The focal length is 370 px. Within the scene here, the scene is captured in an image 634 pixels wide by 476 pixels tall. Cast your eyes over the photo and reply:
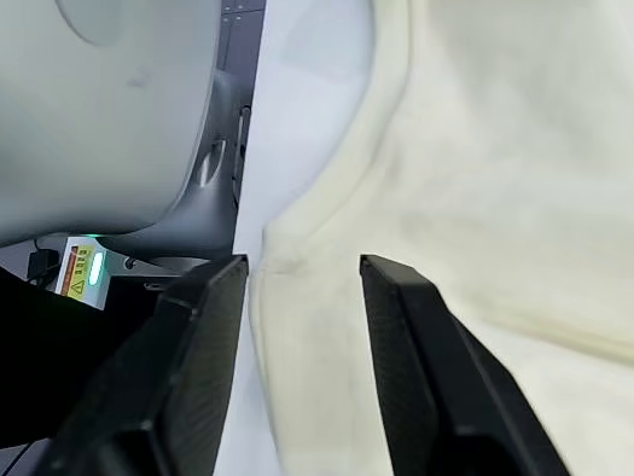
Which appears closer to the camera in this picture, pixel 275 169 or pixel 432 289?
pixel 432 289

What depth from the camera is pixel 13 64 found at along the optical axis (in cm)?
8.3

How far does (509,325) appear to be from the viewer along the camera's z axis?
144 millimetres

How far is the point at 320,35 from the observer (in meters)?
0.184

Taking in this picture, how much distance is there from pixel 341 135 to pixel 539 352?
0.388 ft

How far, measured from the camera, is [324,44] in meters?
0.182

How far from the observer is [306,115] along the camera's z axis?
0.573 ft

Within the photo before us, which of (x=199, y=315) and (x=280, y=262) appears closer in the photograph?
(x=199, y=315)

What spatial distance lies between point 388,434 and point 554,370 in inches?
3.87

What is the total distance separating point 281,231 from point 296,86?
0.248ft

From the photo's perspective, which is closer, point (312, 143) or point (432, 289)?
point (432, 289)

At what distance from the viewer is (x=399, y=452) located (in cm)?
6.6

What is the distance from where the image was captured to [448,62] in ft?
0.551

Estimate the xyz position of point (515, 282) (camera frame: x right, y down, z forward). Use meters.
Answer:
(0.075, 0.017, 0.141)

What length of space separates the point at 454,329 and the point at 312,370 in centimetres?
8.8

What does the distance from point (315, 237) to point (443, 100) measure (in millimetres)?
83

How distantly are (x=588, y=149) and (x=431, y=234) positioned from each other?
6.9 centimetres

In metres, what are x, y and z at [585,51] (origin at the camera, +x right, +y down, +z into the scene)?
(0.109, -0.076, 0.151)

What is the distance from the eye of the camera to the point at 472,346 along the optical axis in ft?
0.206

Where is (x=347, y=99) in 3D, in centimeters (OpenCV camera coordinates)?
(1.4, -6.5, 17.2)

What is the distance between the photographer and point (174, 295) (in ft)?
0.228
